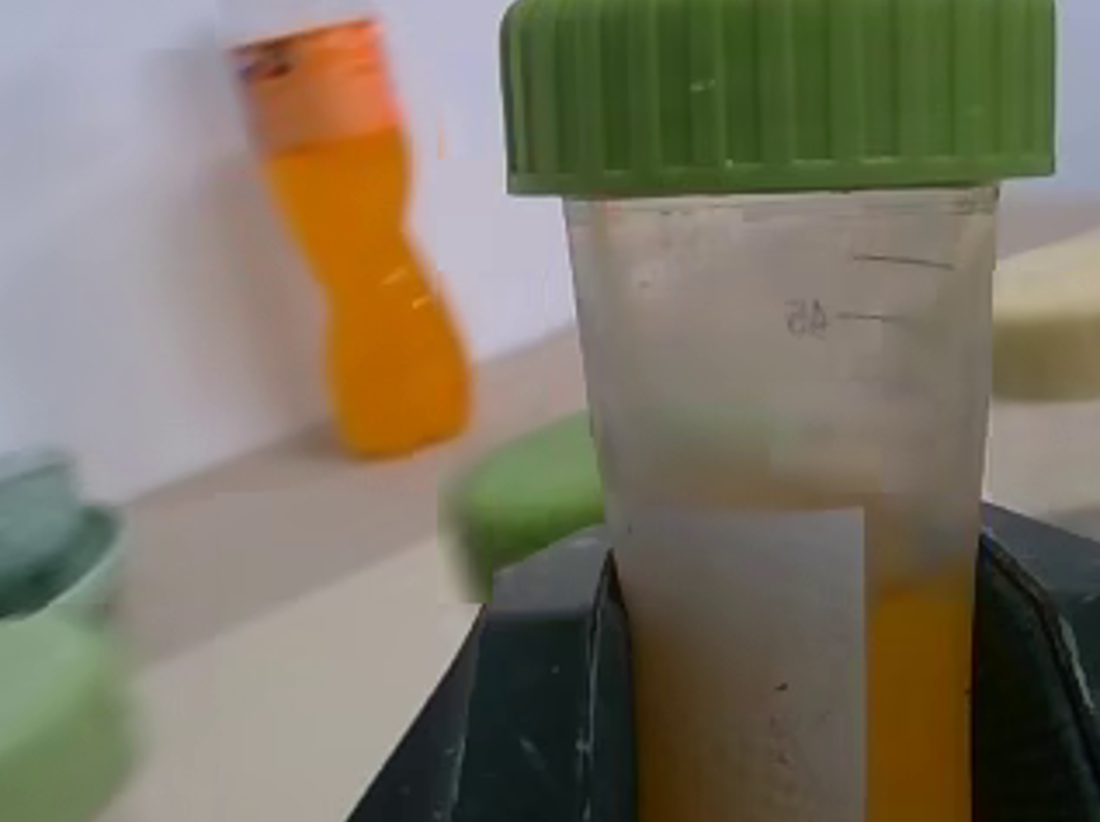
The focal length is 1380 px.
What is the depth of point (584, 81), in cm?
7.5
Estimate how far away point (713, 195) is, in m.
0.07
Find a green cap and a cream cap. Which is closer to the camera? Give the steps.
Green cap: pixel (848, 71), depth ≈ 7.1 cm
Cream cap: pixel (1094, 317), depth ≈ 17.4 cm
Depths: 7.1 < 17.4
Answer: green cap
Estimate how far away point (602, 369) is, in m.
0.09
